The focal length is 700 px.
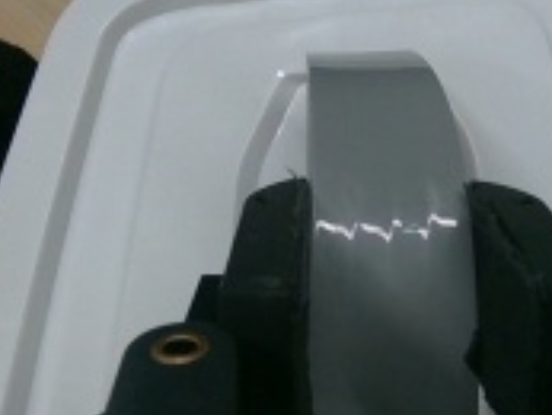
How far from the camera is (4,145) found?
0.220 meters

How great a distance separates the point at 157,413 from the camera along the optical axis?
0.063 m

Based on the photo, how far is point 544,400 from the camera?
7.5cm

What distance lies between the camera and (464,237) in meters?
0.093

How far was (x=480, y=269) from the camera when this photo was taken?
90 millimetres

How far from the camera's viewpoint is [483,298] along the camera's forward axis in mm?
88

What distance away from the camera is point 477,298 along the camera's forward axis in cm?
9.1
